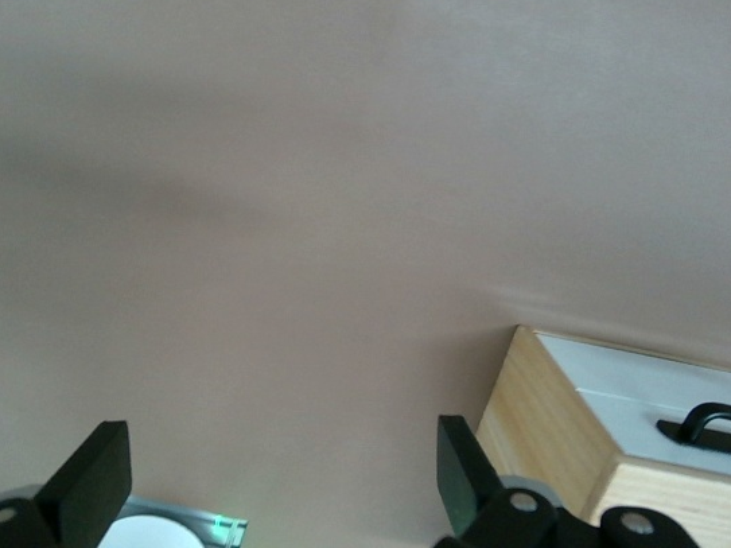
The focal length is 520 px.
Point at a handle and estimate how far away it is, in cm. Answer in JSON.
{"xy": [702, 420], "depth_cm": 41.8}
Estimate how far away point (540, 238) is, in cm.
53.3
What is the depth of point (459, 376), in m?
0.591
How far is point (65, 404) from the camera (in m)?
0.604
